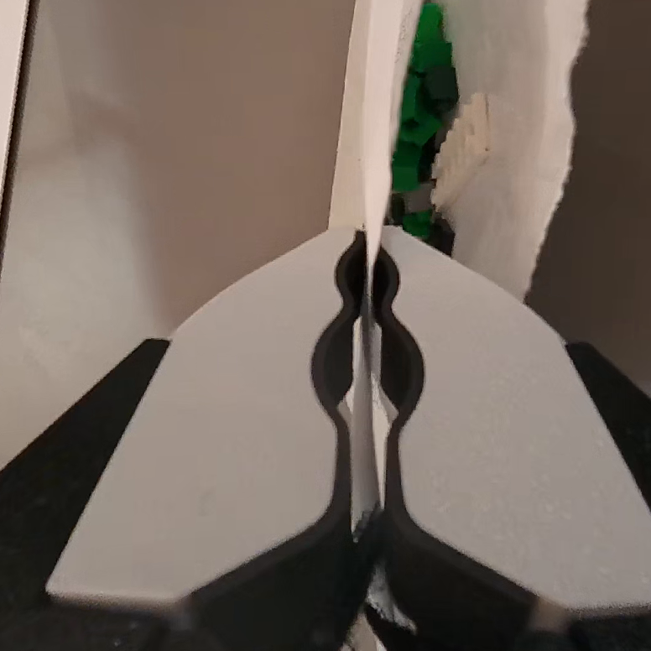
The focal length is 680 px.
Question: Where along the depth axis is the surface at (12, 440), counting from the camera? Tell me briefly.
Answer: 33.4 centimeters or so.

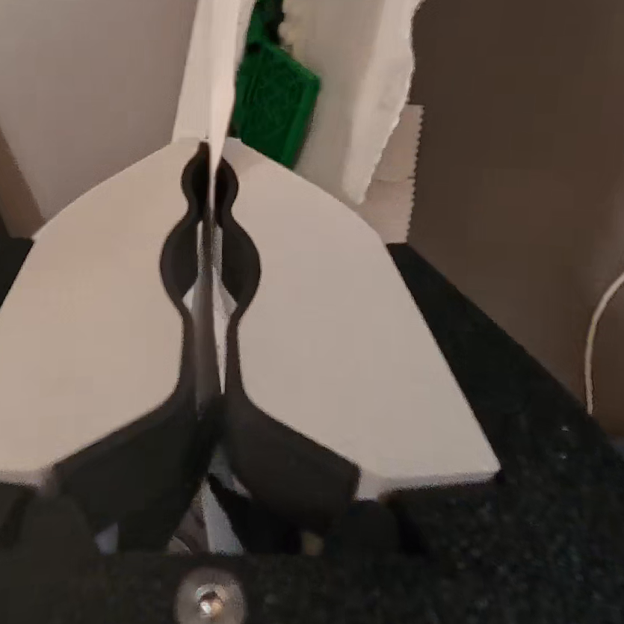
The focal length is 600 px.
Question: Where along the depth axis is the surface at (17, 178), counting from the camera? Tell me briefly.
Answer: 25.0 centimeters or so.

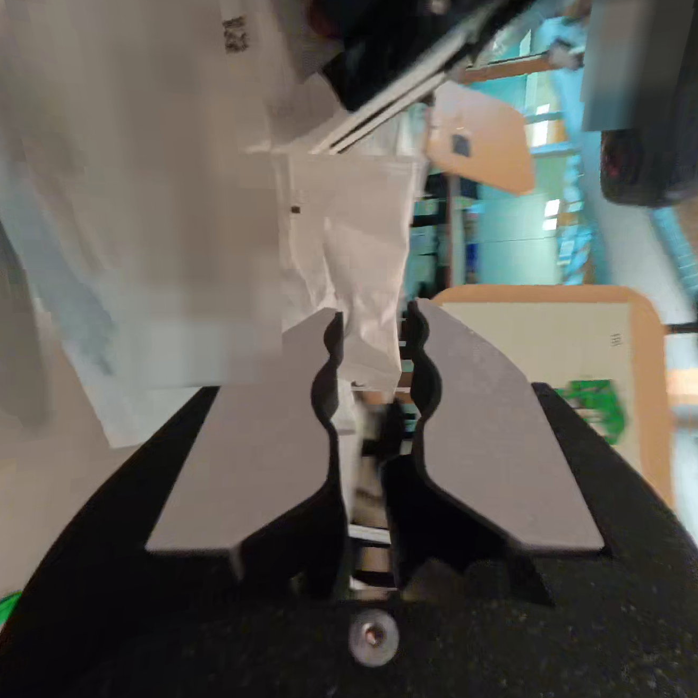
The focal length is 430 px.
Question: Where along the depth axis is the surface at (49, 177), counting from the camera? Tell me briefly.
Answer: 16.4 centimeters or so.

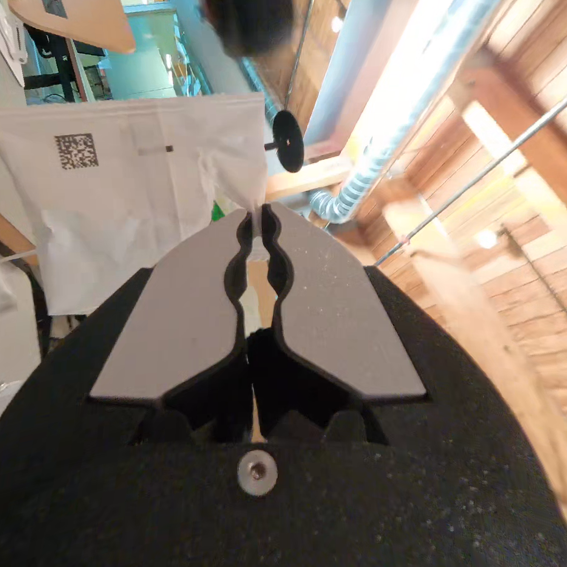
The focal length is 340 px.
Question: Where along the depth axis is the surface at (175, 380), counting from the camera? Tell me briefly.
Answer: 6.8 centimeters or so.

